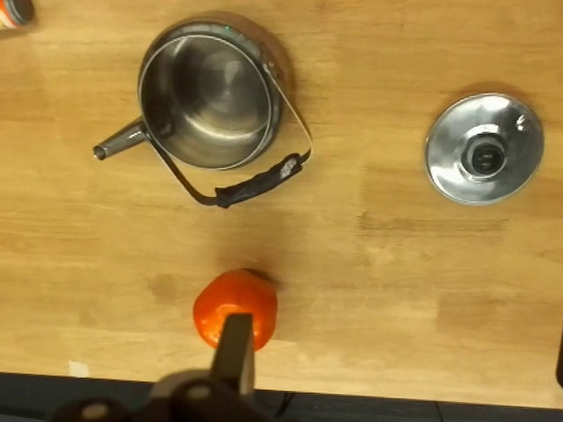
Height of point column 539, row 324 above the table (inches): 0
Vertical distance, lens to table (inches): 19
